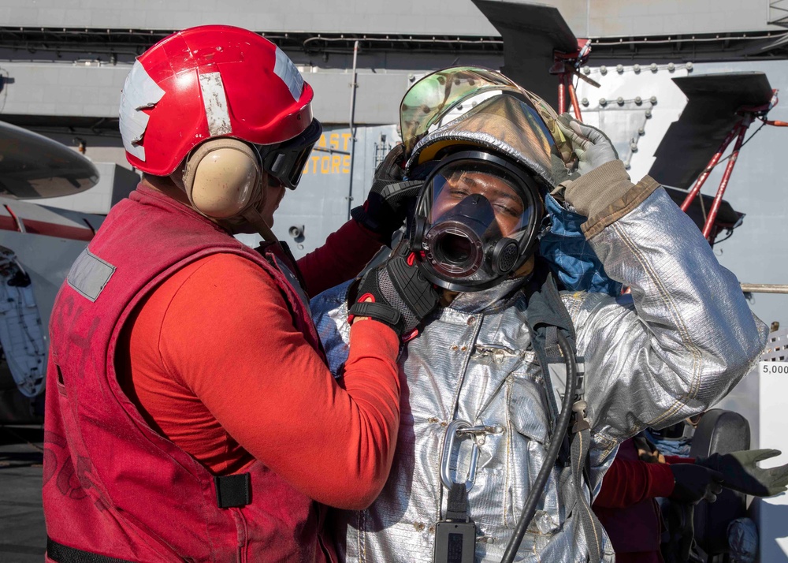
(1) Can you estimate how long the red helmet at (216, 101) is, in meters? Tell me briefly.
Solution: around 0.25 metres
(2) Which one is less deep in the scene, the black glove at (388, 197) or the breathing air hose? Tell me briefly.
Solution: Looks like the breathing air hose.
